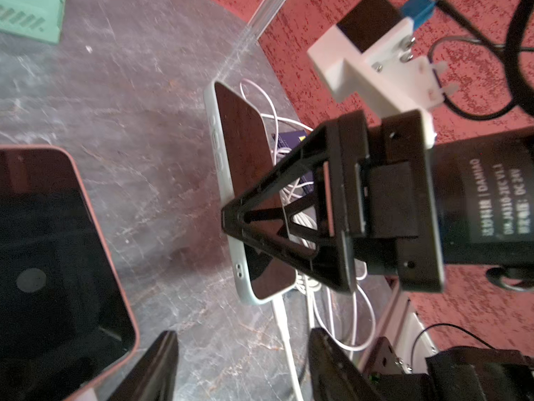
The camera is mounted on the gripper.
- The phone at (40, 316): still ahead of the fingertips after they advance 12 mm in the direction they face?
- yes
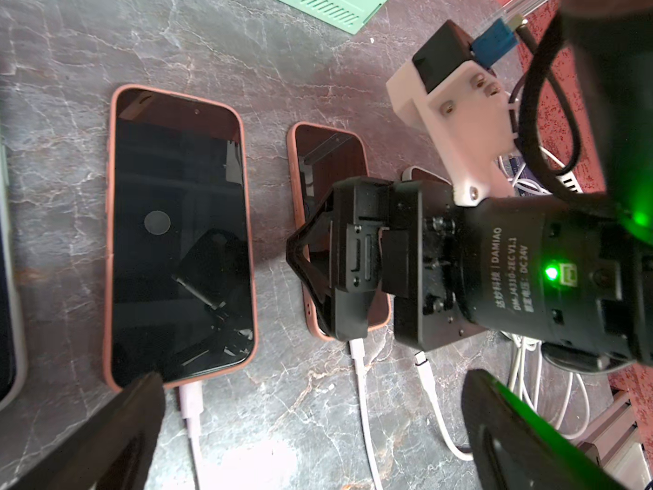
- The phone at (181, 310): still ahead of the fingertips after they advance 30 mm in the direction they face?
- yes
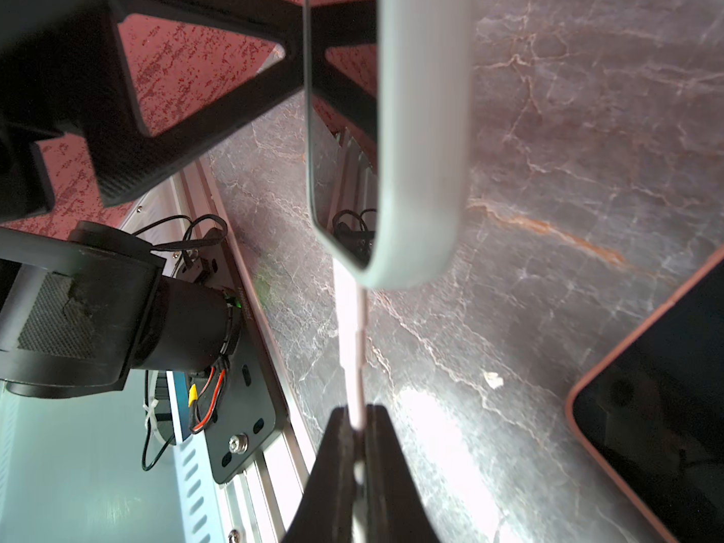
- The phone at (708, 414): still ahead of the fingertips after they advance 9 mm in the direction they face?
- yes
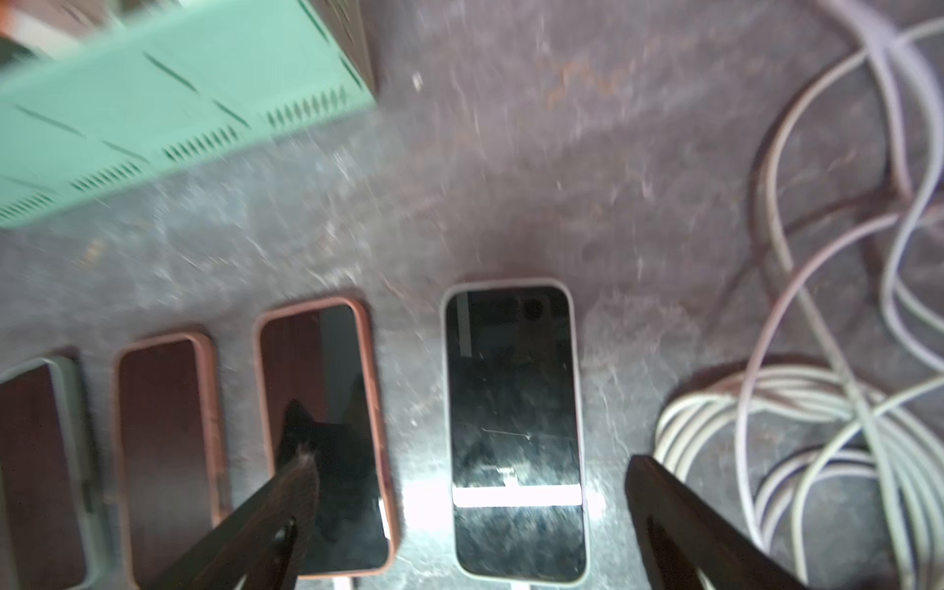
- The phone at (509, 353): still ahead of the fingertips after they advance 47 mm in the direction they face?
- yes
